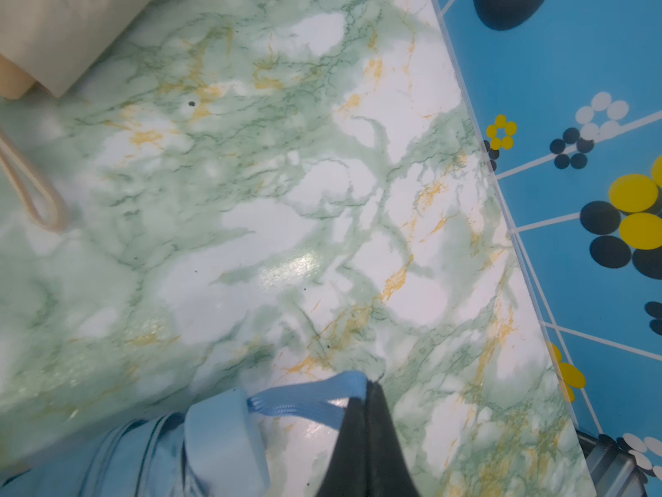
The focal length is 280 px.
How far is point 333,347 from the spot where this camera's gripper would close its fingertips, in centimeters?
8.3

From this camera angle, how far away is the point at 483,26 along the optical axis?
0.243 metres

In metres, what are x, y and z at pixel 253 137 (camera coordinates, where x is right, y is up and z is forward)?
(-0.045, 0.062, 0.171)

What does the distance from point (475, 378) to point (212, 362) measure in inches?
7.49

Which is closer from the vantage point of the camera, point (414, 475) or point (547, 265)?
point (414, 475)

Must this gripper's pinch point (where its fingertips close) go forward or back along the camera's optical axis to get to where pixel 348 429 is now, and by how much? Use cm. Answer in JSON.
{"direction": "back", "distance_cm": 2.8}

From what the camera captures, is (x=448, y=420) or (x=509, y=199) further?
(x=509, y=199)

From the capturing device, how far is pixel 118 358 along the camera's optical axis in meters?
0.143

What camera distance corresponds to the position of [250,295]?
0.164 metres

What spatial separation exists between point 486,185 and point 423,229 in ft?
0.272

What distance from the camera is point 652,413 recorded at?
0.233 m

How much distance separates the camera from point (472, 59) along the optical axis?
262 mm

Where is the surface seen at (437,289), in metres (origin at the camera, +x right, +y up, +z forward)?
(0.083, -0.029, 0.206)

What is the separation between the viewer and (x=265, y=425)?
161 mm

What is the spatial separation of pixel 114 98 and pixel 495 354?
299mm

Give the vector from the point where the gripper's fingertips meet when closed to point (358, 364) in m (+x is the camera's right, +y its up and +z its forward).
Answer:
(0.009, -0.022, 0.086)

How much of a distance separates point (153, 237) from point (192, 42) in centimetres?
10.5

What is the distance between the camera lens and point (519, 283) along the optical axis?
0.780 ft

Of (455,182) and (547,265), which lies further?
(547,265)

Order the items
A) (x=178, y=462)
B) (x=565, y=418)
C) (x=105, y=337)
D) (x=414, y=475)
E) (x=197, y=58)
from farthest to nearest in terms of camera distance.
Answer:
(x=565, y=418) > (x=414, y=475) > (x=197, y=58) > (x=105, y=337) > (x=178, y=462)

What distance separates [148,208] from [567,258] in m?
0.343

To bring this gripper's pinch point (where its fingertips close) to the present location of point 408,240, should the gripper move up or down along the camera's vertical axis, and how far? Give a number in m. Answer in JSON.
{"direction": "up", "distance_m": 0.054}

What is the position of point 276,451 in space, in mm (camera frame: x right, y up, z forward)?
(-30, -107, 162)

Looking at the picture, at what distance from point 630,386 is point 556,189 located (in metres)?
0.191

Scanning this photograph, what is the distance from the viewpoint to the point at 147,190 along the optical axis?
0.498 feet

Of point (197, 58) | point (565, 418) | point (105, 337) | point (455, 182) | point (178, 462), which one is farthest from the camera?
point (565, 418)

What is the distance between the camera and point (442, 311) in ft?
0.677
